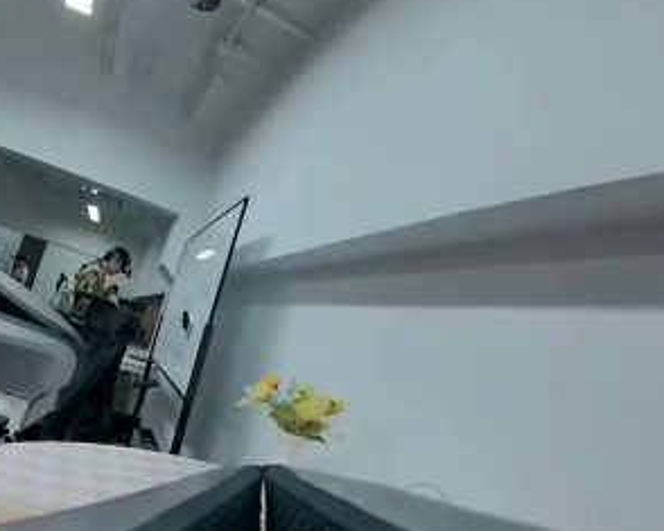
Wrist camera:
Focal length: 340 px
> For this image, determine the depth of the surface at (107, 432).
1.36 m
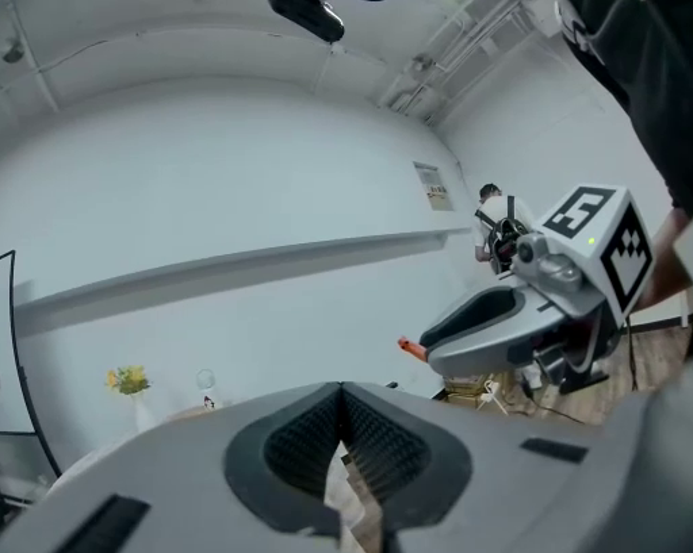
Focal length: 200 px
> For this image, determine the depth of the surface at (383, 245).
1.60 m
